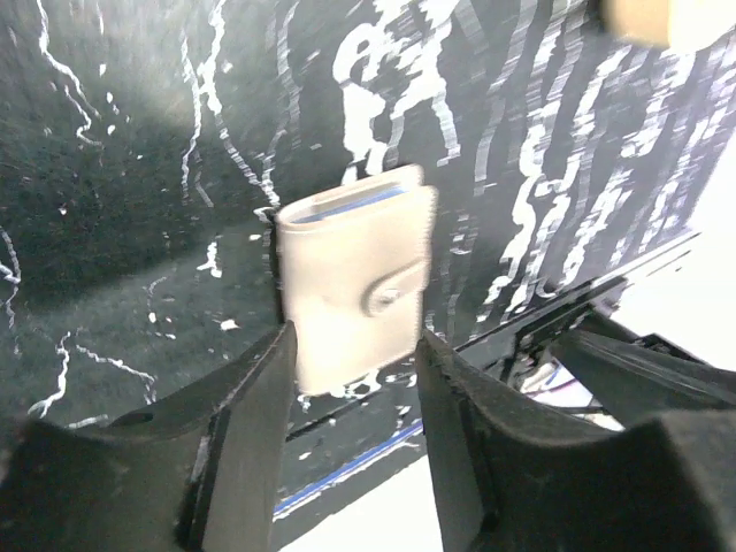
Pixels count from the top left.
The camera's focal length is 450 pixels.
> What is the distance between the camera and the pale blue plastic card located at <366, 202>?
1: 19.2 centimetres
2: 10.2 centimetres
1
> camera to the point at <178, 178> distance pls
1: 6.7 centimetres
2: 15.3 centimetres
3: 10.1 centimetres
4: 23.0 centimetres
2
> Depth-wise, which is further back, the point at <644, 497> or the point at <476, 153>?
1: the point at <644, 497>
2: the point at <476, 153>
2
> Does the point at <569, 144> fall at a range of less than 10 centimetres from the camera?
1: Yes
2: No
2
> Which is farther from the spot the photo was taken from, the point at <454, 82> or the point at <236, 140>?
1: the point at <454, 82>
2: the point at <236, 140>
1
